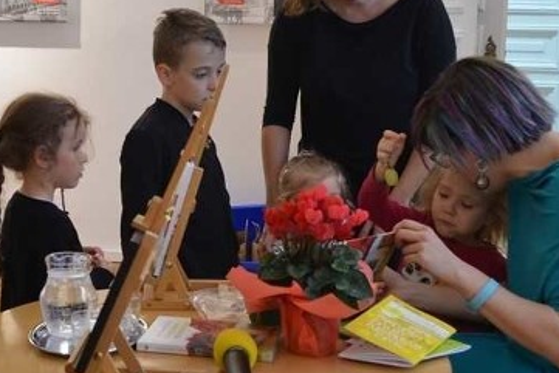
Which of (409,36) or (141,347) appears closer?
(141,347)

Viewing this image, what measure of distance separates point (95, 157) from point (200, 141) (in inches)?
129

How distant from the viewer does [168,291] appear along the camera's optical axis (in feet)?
6.39

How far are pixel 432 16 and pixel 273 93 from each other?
0.43 metres

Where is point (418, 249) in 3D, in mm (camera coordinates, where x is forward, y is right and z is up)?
(1726, 215, -99)

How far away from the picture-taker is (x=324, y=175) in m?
2.41

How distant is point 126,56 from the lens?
4701 millimetres

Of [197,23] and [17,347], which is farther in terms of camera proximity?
[197,23]

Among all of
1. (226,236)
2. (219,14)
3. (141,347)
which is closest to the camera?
(141,347)

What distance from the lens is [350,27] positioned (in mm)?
2526

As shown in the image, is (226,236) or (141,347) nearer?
(141,347)

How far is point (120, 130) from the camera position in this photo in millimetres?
4764

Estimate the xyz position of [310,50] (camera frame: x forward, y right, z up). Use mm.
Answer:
(2570, 71, 322)

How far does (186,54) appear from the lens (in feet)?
7.93

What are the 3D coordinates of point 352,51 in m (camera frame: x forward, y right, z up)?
(2.51, 0.16, 0.31)

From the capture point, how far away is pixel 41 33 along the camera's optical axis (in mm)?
4733

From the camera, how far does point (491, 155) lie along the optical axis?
1836mm

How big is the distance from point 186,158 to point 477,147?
52 cm

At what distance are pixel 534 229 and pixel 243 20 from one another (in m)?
2.87

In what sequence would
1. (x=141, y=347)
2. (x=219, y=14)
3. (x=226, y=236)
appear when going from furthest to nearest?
(x=219, y=14) → (x=226, y=236) → (x=141, y=347)

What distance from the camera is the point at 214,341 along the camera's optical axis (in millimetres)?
1666

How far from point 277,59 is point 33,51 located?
95.1 inches

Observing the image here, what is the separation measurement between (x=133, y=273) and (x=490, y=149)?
2.27 feet
